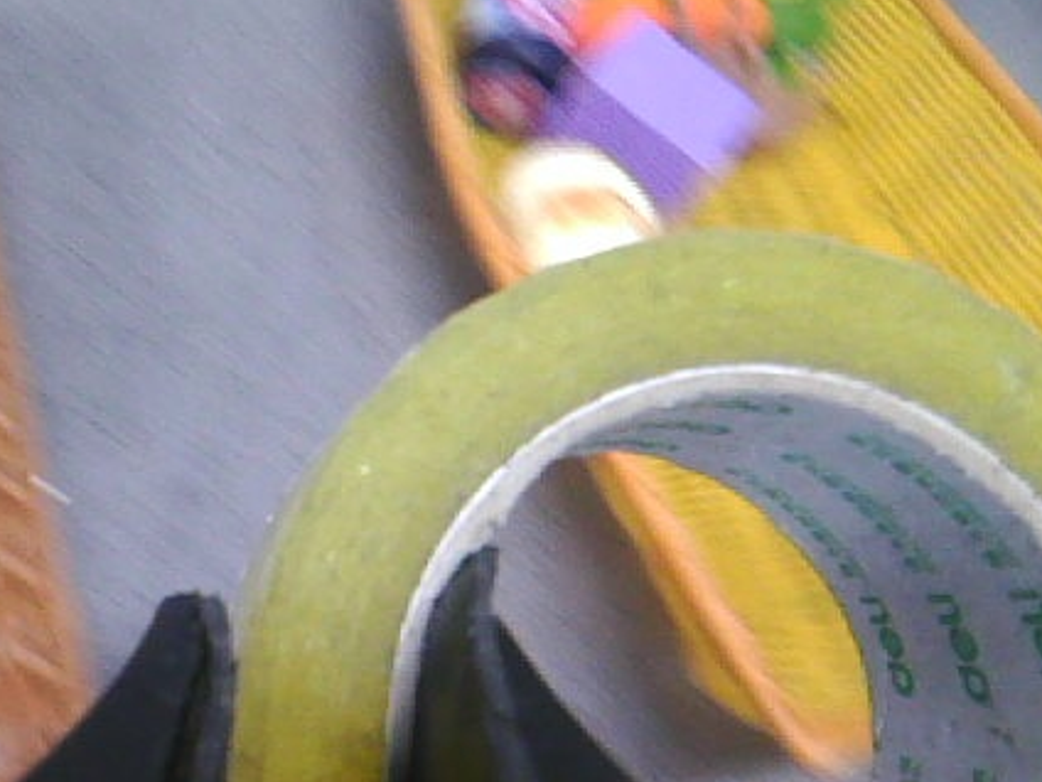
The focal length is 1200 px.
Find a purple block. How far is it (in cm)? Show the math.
Position in the image: (645, 102)
Opposite edges: (576, 65), (728, 166)
Apparent size = sqrt((728 - 576)**2 + (166 - 65)**2) = 182 px
Physical size ~ 7.3 cm
Distance from the camera = focal length * physical size / apparent size = 1200 * 7.3 / 182 = 48.1 cm
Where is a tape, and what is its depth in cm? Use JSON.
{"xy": [927, 448], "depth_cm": 12.4}
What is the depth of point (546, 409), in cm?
11.7
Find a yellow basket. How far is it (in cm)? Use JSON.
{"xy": [927, 163], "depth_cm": 58.7}
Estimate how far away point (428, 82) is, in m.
0.456
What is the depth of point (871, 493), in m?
0.141
